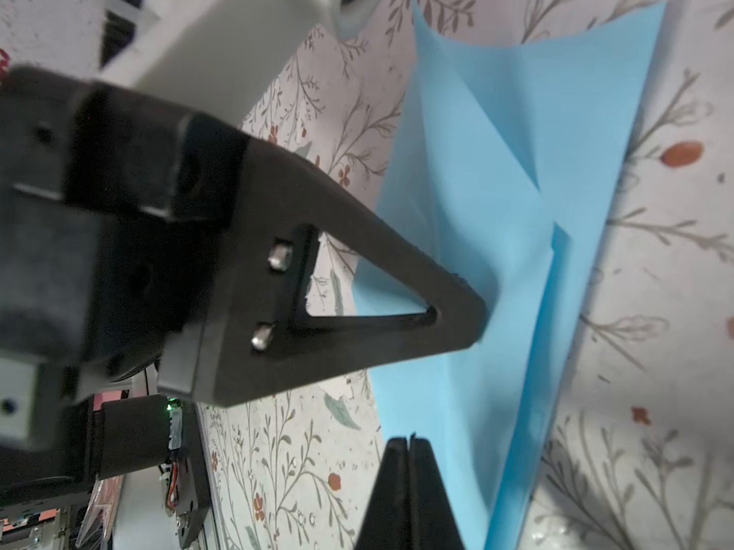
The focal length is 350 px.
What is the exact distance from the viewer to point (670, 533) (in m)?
0.072

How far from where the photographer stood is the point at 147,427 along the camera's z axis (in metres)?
0.343

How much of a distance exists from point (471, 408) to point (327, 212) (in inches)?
2.94

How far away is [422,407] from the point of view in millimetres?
131

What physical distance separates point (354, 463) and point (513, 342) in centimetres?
10.1

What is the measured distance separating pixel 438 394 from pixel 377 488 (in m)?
0.056

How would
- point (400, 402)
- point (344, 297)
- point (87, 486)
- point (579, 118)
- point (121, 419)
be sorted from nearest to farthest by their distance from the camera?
point (579, 118)
point (400, 402)
point (344, 297)
point (87, 486)
point (121, 419)

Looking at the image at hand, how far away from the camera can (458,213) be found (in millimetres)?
119

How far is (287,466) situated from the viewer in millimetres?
214

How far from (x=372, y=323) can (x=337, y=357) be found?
1.6cm

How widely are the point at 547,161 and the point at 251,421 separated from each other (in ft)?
0.811

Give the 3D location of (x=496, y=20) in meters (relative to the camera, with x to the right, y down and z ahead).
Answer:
(0.046, -0.085, 0.115)

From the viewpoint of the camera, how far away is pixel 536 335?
9.6 cm

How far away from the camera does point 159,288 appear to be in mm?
82

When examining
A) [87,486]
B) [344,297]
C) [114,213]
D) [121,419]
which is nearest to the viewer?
[114,213]

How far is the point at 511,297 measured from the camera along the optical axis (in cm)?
10.3

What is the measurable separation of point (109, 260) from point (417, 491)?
2.82 inches

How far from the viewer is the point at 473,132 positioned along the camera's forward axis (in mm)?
115

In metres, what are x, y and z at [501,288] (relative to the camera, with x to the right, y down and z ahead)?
(0.043, 0.004, 0.106)

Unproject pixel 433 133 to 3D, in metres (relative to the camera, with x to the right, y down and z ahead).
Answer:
(0.026, -0.051, 0.129)

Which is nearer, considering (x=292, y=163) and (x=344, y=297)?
(x=292, y=163)

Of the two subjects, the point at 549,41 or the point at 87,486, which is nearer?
the point at 549,41

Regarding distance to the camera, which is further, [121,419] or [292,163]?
[121,419]
